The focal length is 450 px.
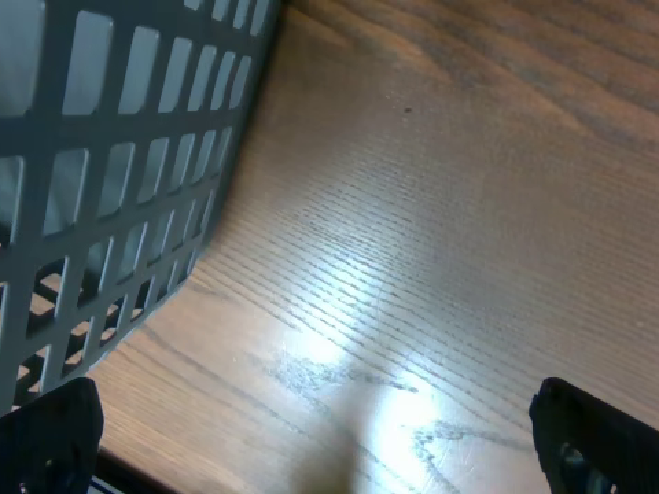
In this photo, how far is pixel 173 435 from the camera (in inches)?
14.27

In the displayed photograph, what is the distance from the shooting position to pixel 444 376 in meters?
0.291

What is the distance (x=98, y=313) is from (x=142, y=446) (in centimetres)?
25.7

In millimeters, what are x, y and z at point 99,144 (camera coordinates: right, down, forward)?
(-68, -30, 128)

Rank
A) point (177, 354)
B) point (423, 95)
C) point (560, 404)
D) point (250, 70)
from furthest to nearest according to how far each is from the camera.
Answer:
point (177, 354) → point (423, 95) → point (250, 70) → point (560, 404)

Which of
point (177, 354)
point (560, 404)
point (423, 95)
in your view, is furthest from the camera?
point (177, 354)

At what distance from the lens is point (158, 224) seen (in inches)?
7.62

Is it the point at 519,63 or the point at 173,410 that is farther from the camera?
the point at 173,410

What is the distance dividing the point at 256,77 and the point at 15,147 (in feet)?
0.546

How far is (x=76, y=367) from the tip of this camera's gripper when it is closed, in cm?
12.4

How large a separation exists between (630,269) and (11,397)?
0.949ft

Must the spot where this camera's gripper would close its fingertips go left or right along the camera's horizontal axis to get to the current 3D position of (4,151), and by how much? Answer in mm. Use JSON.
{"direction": "left", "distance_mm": 68}

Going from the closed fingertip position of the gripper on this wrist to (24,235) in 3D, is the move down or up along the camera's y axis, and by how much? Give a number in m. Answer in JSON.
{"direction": "up", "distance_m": 0.037}

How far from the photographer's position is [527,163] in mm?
247

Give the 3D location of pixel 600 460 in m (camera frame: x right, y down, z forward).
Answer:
(0.043, 0.034, 0.072)

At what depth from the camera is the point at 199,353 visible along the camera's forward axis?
0.335m

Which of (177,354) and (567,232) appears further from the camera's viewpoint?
(177,354)

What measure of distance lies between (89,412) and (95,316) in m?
0.090

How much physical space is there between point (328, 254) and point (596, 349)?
6.56 inches

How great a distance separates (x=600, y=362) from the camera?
0.264 m

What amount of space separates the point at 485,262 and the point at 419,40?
0.429 feet

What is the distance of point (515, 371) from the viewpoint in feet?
0.912

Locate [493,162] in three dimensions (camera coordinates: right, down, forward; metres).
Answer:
(0.091, -0.047, 0.251)

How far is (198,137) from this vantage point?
0.196m

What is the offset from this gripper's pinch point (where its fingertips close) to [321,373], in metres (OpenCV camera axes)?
(-0.001, 0.055, 0.218)

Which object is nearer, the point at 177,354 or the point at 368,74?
the point at 368,74

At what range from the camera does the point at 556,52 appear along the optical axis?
230mm
